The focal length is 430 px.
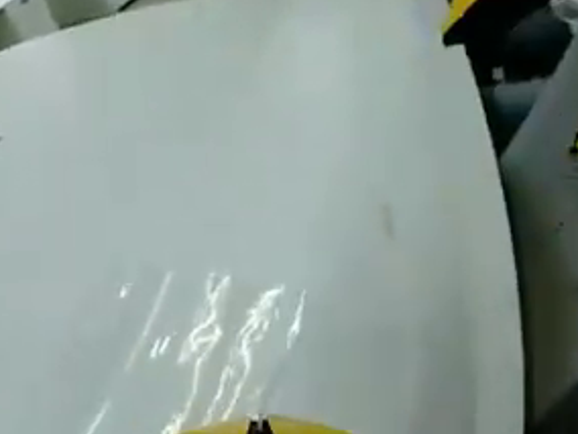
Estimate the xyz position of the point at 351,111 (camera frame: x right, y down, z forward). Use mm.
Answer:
(55, -92, 367)

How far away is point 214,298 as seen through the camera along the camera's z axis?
25.3cm

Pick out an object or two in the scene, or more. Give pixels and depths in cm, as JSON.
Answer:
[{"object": "table", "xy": [96, 237], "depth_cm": 31.0}]

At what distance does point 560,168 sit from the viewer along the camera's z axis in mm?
237

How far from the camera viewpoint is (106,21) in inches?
31.09

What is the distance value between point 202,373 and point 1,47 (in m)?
3.25

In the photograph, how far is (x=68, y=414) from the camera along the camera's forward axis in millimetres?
207

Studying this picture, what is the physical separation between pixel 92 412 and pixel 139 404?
0.03 meters

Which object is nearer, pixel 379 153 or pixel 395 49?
pixel 379 153

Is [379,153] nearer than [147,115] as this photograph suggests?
Yes

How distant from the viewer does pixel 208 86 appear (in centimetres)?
45.1

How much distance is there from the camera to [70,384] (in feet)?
0.73

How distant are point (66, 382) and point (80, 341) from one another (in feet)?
0.10

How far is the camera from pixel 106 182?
0.36m

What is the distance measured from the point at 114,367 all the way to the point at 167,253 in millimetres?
88

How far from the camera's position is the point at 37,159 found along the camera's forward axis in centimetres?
42.1

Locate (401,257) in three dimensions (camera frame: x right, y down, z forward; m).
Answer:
(0.067, 0.024, 0.250)

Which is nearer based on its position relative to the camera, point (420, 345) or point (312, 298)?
point (420, 345)
